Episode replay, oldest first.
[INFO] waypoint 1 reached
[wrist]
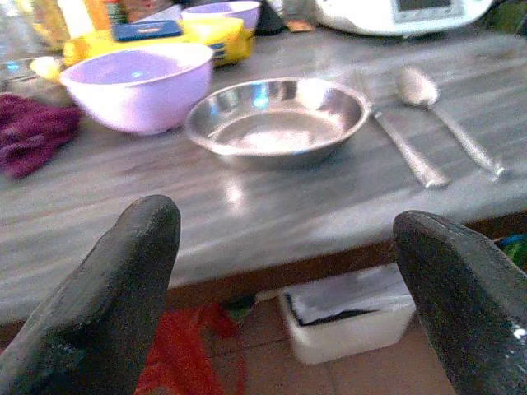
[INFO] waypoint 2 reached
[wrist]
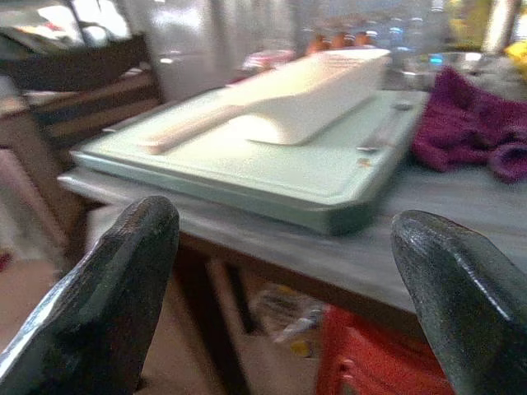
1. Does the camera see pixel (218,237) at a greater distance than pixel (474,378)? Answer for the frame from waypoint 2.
Yes
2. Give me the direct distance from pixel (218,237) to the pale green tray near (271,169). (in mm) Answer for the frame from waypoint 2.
Around 72 millimetres
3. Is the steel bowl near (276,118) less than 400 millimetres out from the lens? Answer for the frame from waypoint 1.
Yes
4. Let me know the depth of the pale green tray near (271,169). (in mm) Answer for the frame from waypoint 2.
Around 285 millimetres
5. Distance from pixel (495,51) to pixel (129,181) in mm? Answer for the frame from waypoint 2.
Around 617 millimetres
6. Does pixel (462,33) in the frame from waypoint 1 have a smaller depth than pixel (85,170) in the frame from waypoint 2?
No
